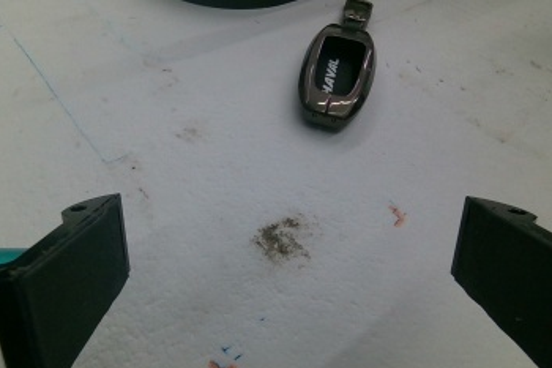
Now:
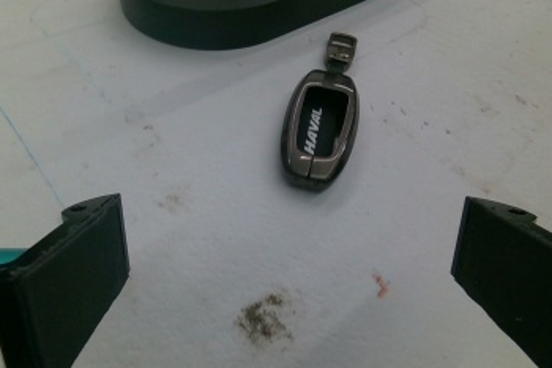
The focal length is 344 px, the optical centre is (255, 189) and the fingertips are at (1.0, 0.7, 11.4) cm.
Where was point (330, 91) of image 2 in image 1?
[347, 40]
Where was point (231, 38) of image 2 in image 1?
out of view
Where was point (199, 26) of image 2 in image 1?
out of view
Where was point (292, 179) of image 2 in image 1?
[310, 116]
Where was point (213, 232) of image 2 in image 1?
[230, 162]
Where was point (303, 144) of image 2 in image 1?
[321, 86]
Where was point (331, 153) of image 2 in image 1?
[349, 93]
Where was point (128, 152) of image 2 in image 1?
[147, 90]
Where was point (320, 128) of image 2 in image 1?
[338, 75]
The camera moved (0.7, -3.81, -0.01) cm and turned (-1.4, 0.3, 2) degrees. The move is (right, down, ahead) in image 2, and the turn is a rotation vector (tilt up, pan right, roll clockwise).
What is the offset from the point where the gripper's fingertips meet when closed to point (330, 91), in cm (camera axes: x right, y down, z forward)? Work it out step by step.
In image 1: (347, 40)
Lens distortion: small
Corrected for the turn = (347, 40) rotated by (1.4, -0.3, -2) degrees = (341, 27)
Shift in y = 27 - 91 = -64 px
Pixels from centre = 27 - 189 = -162 px
Depth = (focal length * move down - pixels from centre * move ahead) / shift = (344 * (-3.81) - (-162) * (-0.01)) / (-64) = (-1310.64 - 1.62) / (-64) = -1312.26 / (-64) = 20.5 cm
Right of the camera = (x - centre x) * depth / focal length = (330 - 255) * 20.5 / 344 = 4.5 cm
Down from the camera = (y - centre y) * depth / focal length = (91 - 189) * 20.5 / 344 = -5.8 cm
From the fingertips = (right, down, depth) - fingertips = (4.5, -5.8, 20.5) - (1.0, 0.7, 11.4) = (3.5, -6.5, 9.1) cm
Would closing now pinch that exact spot? no
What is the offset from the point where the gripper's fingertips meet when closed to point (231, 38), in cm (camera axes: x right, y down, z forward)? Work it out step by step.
In image 1: out of view, so can't triangulate
Depth: about 24.6 cm
Right of the camera = (x - centre x) * depth / focal length = (231 - 255) * 24.6 / 344 = -1.7 cm
Down from the camera = (y - centre y) * depth / focal length = (38 - 189) * 24.6 / 344 = -10.8 cm
From the fingertips = (right, down, depth) - fingertips = (-1.7, -10.8, 24.6) - (1.0, 0.7, 11.4) = (-2.7, -11.5, 13.2) cm
Would closing now pinch that exact spot? no
